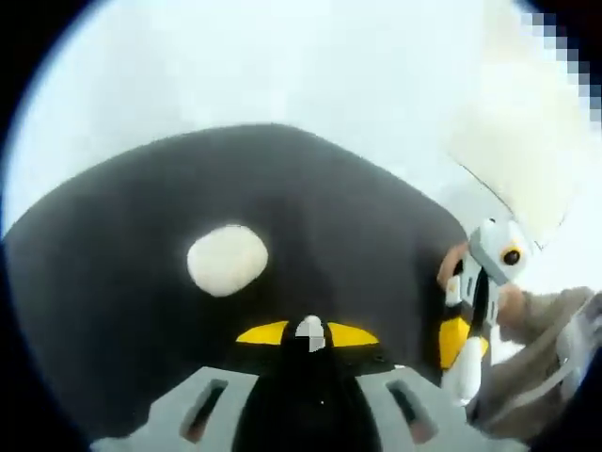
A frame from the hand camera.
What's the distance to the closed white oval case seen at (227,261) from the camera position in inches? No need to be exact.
5
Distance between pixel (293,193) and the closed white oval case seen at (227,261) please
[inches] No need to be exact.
6
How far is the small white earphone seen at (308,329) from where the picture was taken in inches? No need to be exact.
5
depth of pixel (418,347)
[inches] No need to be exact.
6
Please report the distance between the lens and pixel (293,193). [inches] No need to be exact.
11
